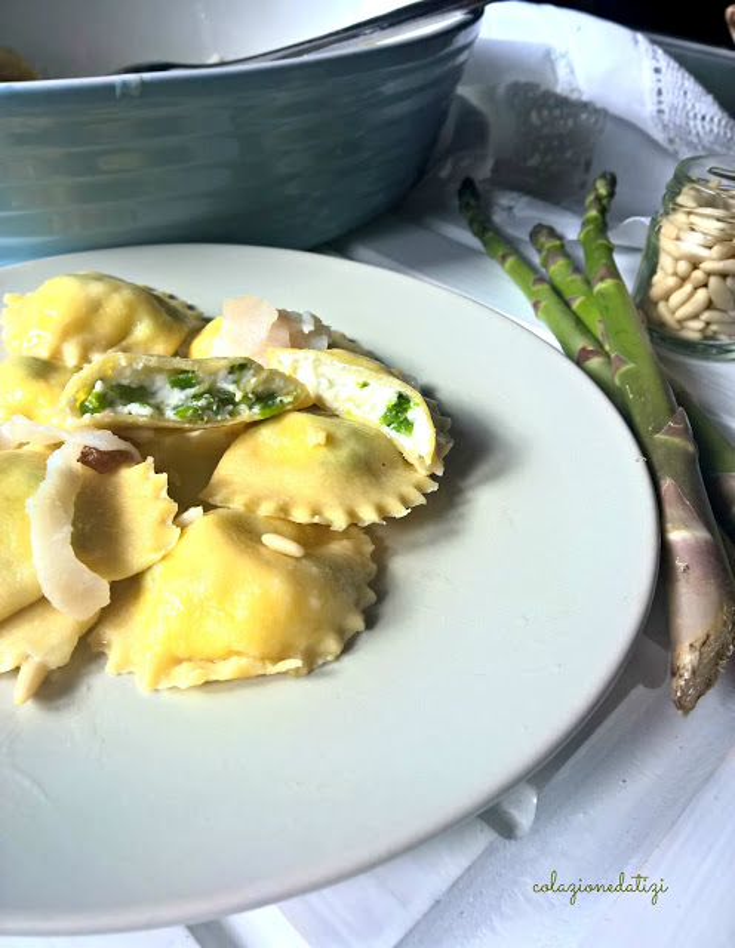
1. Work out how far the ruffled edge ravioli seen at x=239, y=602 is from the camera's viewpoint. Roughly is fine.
~305 mm
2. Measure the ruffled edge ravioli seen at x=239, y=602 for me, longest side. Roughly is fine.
~70 mm
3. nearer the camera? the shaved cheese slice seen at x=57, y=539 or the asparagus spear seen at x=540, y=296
The shaved cheese slice
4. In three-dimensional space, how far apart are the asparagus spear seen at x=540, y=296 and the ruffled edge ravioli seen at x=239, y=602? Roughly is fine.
~193 mm
